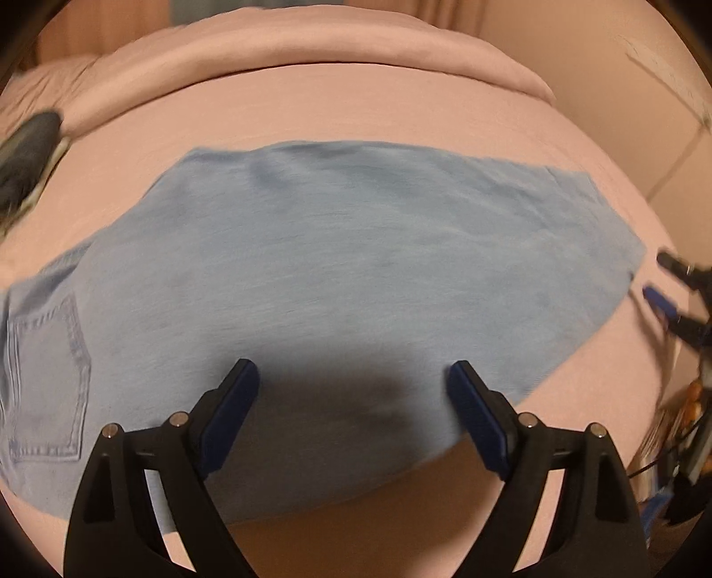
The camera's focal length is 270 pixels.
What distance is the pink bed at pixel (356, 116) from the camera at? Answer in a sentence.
The camera depth at the pink bed at pixel (356, 116) is 21.6 centimetres.

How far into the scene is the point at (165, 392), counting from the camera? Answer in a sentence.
Measured from the camera, the point at (165, 392) is 8.7 centimetres away.

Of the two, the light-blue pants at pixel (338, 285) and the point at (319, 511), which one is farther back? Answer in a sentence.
In terms of distance to the camera, between the light-blue pants at pixel (338, 285) and the point at (319, 511) the larger belongs to the light-blue pants at pixel (338, 285).

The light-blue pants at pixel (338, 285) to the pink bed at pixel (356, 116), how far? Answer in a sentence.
From the light-blue pants at pixel (338, 285) to the pink bed at pixel (356, 116) it is 18.7 centimetres.

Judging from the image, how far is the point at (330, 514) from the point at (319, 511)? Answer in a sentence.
Measured in 3D, the distance from the point at (330, 514) to the point at (319, 511) is 0.4 centimetres.

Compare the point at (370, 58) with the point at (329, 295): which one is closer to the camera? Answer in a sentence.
The point at (370, 58) and the point at (329, 295) differ in depth, and the closer of them is the point at (329, 295).

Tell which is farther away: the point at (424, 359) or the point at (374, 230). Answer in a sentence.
Of the point at (424, 359) and the point at (374, 230), the more remote from the camera is the point at (374, 230).

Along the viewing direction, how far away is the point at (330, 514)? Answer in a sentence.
Along the camera's viewing axis, the point at (330, 514) is 8.0 centimetres out.

